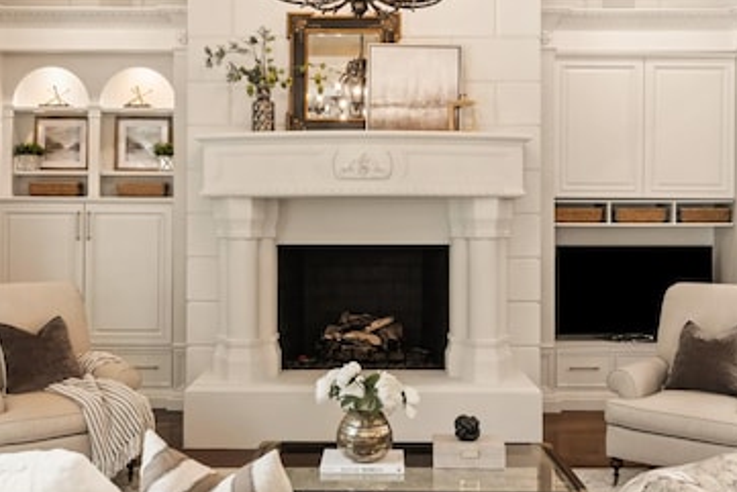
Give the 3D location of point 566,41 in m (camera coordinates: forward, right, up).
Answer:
(6.06, 1.32, 1.36)

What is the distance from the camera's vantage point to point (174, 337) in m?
6.12

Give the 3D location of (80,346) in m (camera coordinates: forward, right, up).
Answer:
(4.71, -1.50, -0.52)

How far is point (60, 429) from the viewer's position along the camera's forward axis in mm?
3989

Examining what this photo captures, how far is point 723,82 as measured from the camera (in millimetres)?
6088

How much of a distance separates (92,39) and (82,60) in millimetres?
346

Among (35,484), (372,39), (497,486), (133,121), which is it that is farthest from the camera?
(133,121)

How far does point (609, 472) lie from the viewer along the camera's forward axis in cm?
460

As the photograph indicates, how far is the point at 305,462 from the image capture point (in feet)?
11.5

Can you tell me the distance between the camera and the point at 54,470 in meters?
1.69

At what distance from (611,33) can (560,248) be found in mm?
1472

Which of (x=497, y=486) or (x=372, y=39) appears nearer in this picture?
(x=497, y=486)

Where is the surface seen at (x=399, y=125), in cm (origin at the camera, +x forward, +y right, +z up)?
(527, 18, 70)

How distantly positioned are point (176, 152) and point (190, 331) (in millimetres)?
1263

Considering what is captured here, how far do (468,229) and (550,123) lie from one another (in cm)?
128

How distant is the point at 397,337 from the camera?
5603mm

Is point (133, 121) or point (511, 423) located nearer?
point (511, 423)

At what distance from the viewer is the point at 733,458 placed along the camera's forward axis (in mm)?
1891

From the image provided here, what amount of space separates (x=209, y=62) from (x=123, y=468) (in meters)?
2.39

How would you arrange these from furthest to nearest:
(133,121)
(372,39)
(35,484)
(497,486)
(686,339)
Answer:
(133,121) > (372,39) > (686,339) > (497,486) > (35,484)

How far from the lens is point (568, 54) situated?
6062 mm

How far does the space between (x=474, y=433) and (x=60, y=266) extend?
361 cm
